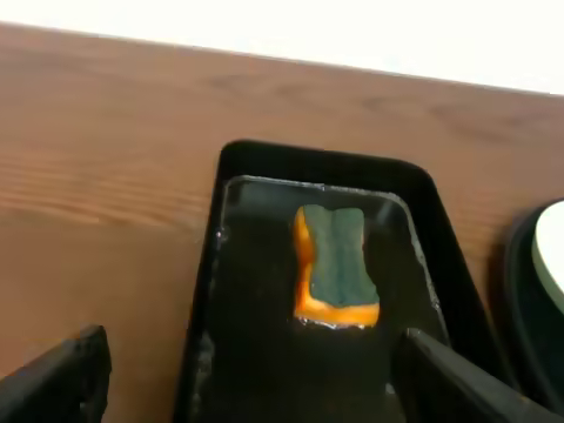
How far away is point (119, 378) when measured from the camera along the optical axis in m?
0.219

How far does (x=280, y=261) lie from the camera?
0.299 metres

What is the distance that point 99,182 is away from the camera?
1.060 ft

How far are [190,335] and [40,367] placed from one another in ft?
0.547

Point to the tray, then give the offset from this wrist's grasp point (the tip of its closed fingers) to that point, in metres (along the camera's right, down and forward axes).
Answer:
[225, 307], offset (-0.031, 0.032, 0.168)

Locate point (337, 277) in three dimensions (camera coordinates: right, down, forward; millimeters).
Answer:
(38, 46, 267)

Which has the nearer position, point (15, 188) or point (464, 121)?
point (15, 188)

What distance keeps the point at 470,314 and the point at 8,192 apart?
0.366m

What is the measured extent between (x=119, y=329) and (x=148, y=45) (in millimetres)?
419

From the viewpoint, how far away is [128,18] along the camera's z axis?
0.493 meters

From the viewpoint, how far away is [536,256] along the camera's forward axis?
33.6 cm

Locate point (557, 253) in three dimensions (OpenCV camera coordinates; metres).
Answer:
(0.236, 0.036, 0.345)

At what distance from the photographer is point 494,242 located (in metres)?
0.360

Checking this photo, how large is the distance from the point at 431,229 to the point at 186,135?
0.250 m

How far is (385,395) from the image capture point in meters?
0.242

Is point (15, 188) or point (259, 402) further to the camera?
point (15, 188)

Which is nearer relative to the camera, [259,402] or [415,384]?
[415,384]

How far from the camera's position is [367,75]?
0.554 meters
